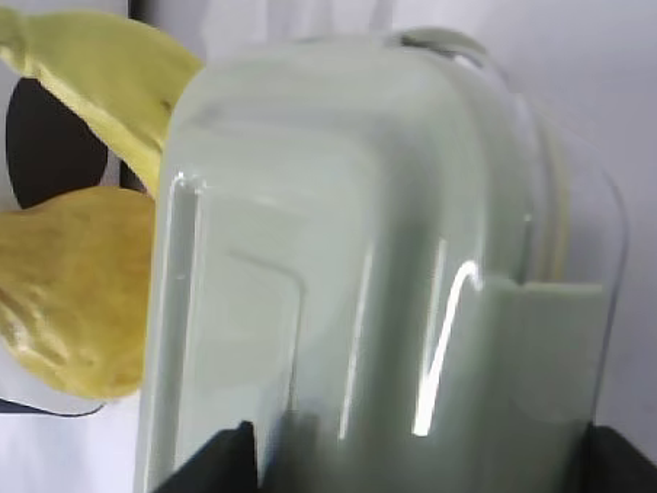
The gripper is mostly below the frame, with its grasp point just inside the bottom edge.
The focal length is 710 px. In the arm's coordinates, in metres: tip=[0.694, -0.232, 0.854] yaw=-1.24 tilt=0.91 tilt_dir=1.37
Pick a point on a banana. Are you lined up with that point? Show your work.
Banana: pixel (111, 66)
Where the gripper would land if lowered vertically: (412, 472)
Gap right in the image: about -0.092 m
Gap up in the image: about 0.088 m
Image right, in the arm's axes = (cos(yaw), sin(yaw)) = (cos(-1.24), sin(-1.24)) = (0.325, -0.946)
Image up, in the arm's axes = (-sin(yaw), cos(yaw)) = (0.946, 0.325)
Move = gap right * image right + gap up * image up = -0.092 * (0.325, -0.946) + 0.088 * (0.946, 0.325) = (0.053, 0.116) m
Goal = tip + move = (0.694, -0.232) + (0.053, 0.116) = (0.747, -0.116) m
Length of the move = sqrt(0.053^2 + 0.116^2) = 0.128 m
Lined up (within 0.02 m)? 0.128 >= 0.02, so no
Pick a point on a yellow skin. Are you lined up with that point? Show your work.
Yellow skin: pixel (55, 272)
Where the gripper would land if lowered vertically: (412, 472)
Gap right in the image: about -0.153 m
Gap up in the image: about 0.040 m
Image right, in the arm's axes = (cos(yaw), sin(yaw)) = (cos(-1.24), sin(-1.24)) = (0.325, -0.946)
Image up, in the arm's axes = (-sin(yaw), cos(yaw)) = (0.946, 0.325)
Move = gap right * image right + gap up * image up = -0.153 * (0.325, -0.946) + 0.040 * (0.946, 0.325) = (-0.012, 0.158) m
Goal = tip + move = (0.694, -0.232) + (-0.012, 0.158) = (0.682, -0.074) m
Length of the move = sqrt((-0.012)^2 + 0.158^2) = 0.158 m
Lined up (within 0.02 m)? 0.158 >= 0.02, so no
